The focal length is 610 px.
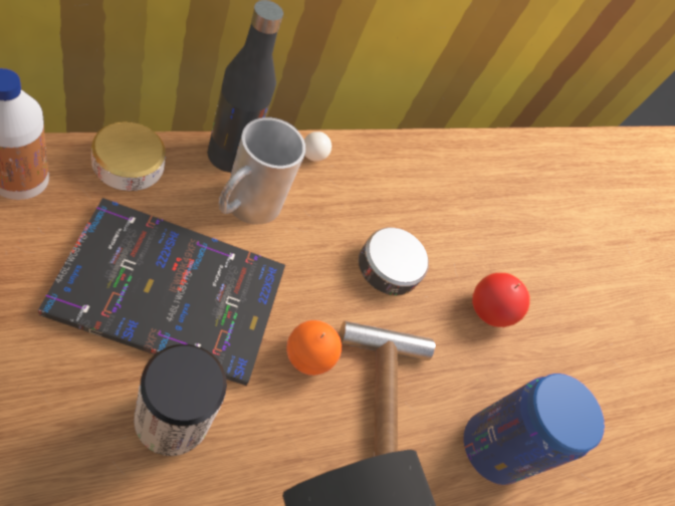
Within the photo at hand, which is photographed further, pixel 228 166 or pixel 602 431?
pixel 228 166

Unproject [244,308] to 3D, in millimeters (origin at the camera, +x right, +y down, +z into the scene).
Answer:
(-104, 63, 684)

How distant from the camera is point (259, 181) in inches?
27.28

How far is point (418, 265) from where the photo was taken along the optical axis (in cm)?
76.7

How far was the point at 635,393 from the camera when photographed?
818 millimetres

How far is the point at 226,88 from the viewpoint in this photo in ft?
2.262

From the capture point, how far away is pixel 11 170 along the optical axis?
63.4cm

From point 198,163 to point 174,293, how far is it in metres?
0.200

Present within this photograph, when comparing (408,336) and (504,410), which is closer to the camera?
(504,410)

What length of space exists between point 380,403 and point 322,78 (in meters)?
0.521

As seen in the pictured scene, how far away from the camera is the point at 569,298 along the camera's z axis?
869 millimetres

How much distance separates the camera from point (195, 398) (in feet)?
1.696

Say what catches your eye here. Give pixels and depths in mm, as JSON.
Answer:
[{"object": "bottle", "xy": [245, 86], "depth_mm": 675}, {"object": "can", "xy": [179, 399], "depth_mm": 512}]

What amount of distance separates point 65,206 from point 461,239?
0.515m

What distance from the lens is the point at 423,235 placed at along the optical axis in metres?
0.843

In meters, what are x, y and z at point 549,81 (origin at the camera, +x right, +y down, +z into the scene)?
(0.386, -0.312, 1.131)

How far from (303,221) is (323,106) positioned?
0.296 m
